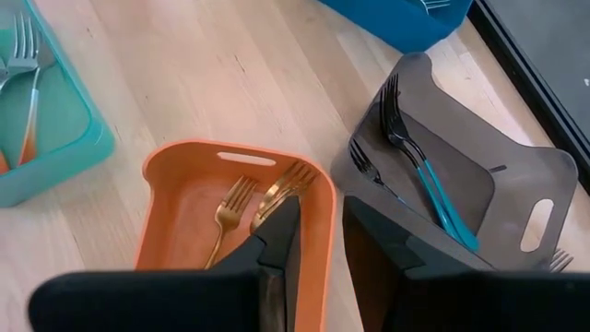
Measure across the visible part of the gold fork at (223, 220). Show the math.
True size ≈ 2.3 cm
Opposite edges: (215, 217), (236, 227)
Size in the image = √((236 - 215)² + (227 - 217)²) = 23 px
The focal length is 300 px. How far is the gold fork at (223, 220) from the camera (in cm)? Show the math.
Distance from the camera = focal length × true size / size in the image = 300 × 2.3 / 23 = 30.0 cm
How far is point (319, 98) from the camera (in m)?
0.34
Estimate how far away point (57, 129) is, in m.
0.28
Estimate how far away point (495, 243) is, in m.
0.30
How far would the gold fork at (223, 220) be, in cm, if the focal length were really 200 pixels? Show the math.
Distance from the camera = focal length × true size / size in the image = 200 × 2.3 / 23 = 20.0 cm
